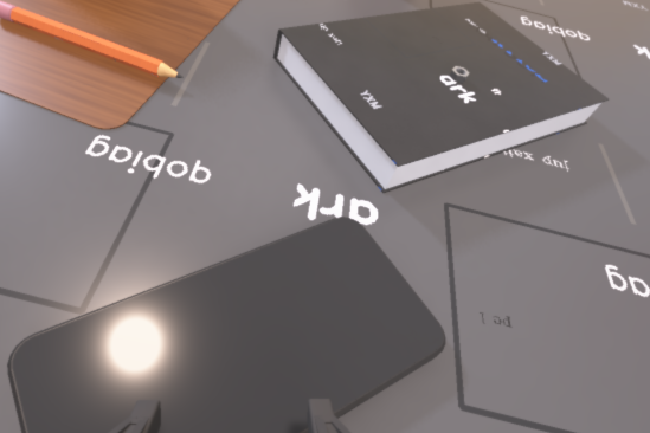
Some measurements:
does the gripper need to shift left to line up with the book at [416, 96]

no

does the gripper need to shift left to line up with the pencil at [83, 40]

yes

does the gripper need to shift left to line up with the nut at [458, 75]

no

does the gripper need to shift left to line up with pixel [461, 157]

no

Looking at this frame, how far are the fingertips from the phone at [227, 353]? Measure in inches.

1.0 inches in a straight line.

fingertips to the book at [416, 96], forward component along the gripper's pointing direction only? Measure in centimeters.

13.7 centimeters ahead.

